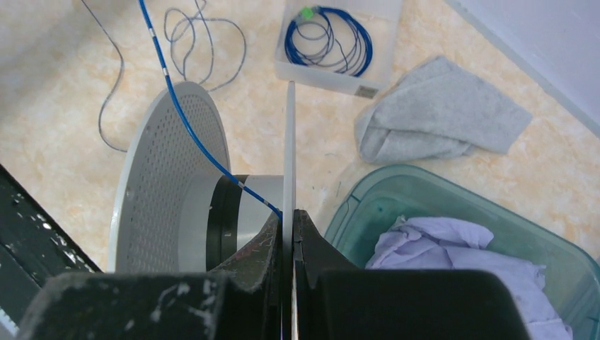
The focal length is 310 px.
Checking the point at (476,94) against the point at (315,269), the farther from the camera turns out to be the point at (476,94).
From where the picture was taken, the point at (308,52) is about 49.9 cm away.
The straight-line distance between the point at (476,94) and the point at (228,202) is 47.5 cm.
